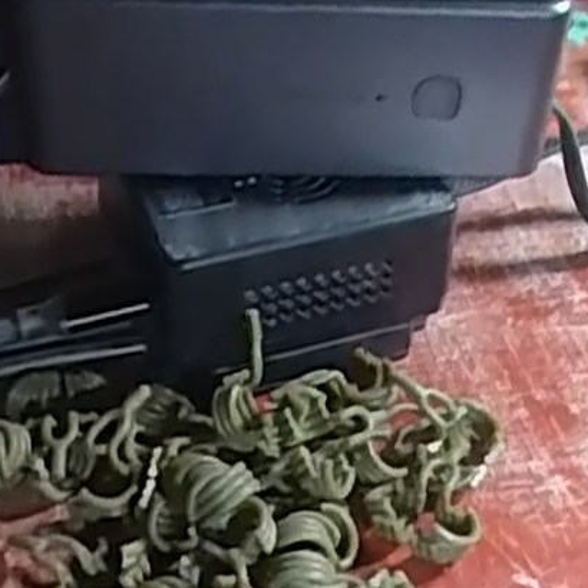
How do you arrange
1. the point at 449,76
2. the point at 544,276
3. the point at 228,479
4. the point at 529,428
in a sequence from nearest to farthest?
the point at 228,479, the point at 449,76, the point at 529,428, the point at 544,276

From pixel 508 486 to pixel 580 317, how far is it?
0.07 m

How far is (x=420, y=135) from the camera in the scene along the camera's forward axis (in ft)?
0.82

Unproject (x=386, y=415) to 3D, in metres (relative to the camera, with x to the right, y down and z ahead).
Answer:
(0.022, 0.029, 0.249)

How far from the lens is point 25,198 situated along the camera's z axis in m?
0.34

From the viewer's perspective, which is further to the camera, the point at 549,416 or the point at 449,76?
the point at 549,416

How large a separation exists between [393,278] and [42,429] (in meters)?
0.09

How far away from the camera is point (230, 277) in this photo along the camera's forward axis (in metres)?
0.25

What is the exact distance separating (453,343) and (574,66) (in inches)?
9.04

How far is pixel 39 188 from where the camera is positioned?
0.34m

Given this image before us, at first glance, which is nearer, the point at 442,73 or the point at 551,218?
the point at 442,73

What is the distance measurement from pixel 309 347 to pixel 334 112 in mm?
61

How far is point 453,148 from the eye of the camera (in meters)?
0.25

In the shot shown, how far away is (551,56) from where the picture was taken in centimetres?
24.2

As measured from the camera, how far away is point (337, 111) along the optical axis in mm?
242

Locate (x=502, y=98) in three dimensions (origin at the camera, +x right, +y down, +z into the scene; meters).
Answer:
(0.050, -0.047, 0.246)

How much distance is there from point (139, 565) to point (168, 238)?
7.3 cm

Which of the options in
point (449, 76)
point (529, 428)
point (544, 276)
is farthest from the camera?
point (544, 276)

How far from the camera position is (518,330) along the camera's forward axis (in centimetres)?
29.3

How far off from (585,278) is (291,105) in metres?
0.12

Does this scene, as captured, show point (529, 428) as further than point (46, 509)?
Yes

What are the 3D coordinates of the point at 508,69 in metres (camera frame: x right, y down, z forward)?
(0.051, -0.053, 0.242)

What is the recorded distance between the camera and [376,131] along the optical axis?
0.812 feet
